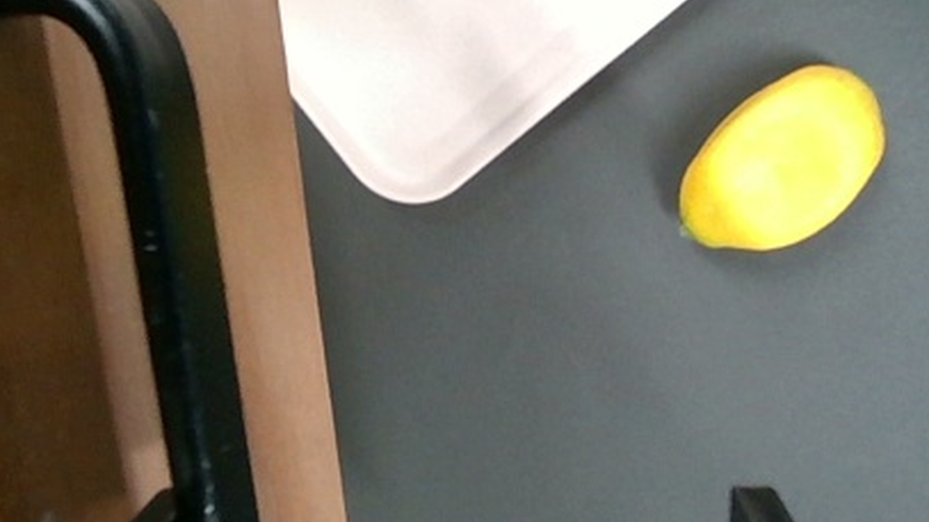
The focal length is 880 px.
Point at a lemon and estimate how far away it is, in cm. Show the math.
Location: (797, 149)
Edge pixels: (704, 244), (864, 85)
Apparent span = √((864 - 704)² + (244 - 85)²) = 226 px
Physical span ≈ 8.3 cm
Depth = focal length × physical span / apparent span = 880 × 8.3 / 226 = 32.3 cm
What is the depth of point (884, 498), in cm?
38.0
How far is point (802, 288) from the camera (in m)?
0.37
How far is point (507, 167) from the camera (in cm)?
38.8
